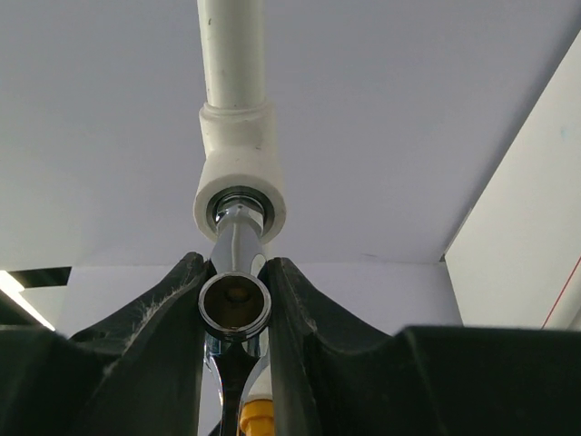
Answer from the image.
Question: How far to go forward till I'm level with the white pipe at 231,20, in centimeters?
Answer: around 6.5 cm

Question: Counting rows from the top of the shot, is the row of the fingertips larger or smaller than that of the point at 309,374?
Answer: smaller

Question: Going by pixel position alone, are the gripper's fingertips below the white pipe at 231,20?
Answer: yes

